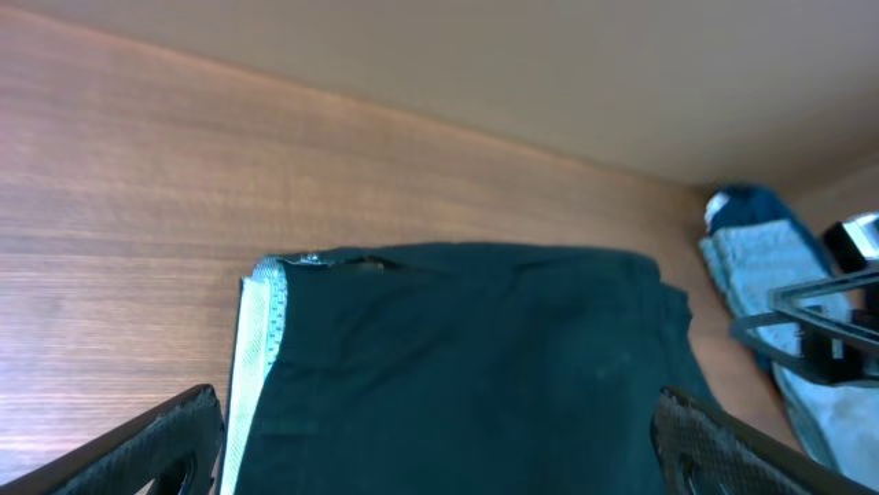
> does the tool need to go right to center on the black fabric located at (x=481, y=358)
yes
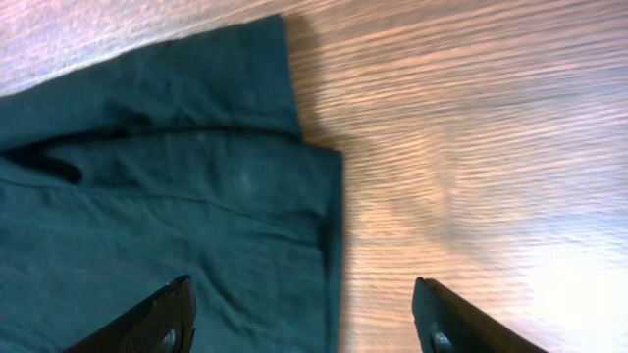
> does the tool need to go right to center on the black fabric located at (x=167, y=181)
no
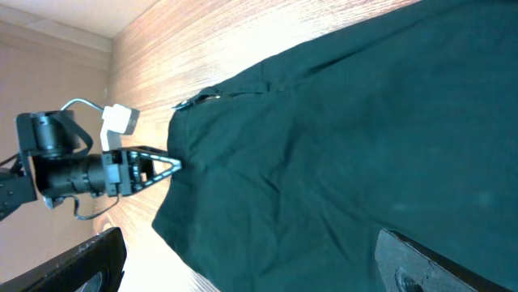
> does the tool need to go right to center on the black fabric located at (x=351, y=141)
yes
